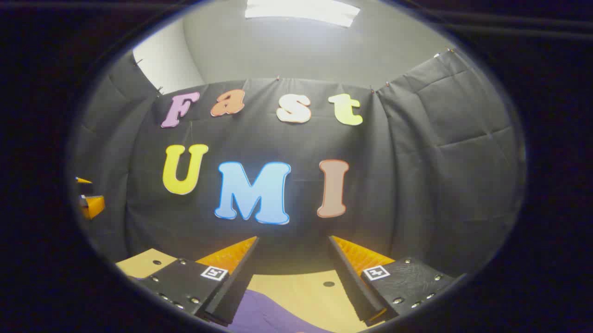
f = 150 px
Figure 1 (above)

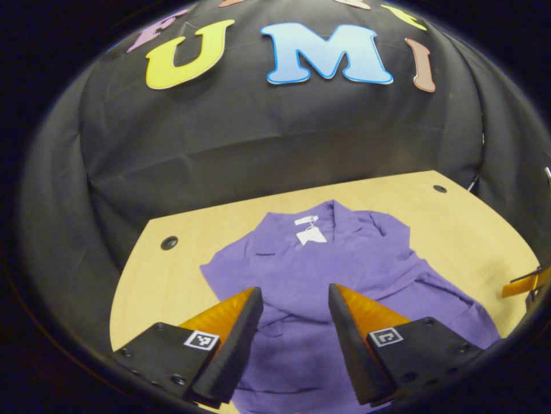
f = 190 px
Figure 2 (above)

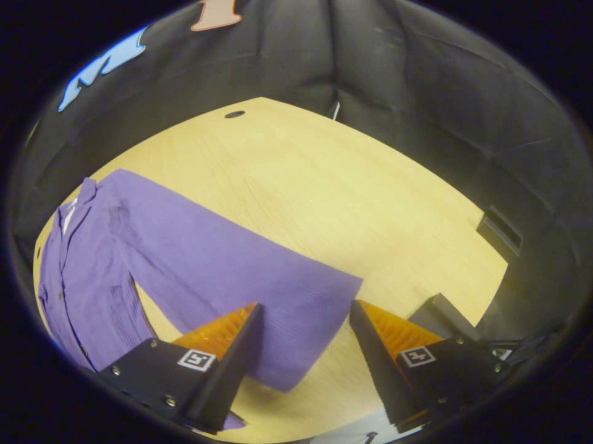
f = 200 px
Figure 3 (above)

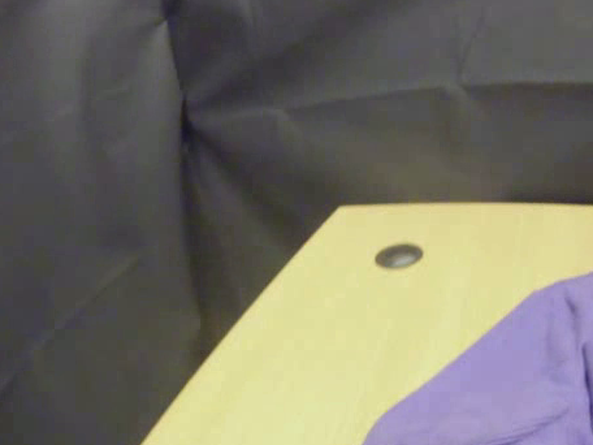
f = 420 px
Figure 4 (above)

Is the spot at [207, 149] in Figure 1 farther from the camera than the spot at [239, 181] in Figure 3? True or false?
True
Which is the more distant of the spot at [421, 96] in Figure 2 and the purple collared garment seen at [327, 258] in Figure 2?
The spot at [421, 96] in Figure 2
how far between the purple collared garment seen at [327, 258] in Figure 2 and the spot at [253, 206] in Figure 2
0.286 meters
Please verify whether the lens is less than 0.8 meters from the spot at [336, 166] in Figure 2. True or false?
True
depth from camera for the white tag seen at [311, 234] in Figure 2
0.356 meters
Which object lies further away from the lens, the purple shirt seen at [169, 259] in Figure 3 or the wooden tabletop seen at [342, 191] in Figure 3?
The wooden tabletop
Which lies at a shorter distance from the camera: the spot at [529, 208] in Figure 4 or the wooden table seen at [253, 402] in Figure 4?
The wooden table seen at [253, 402] in Figure 4
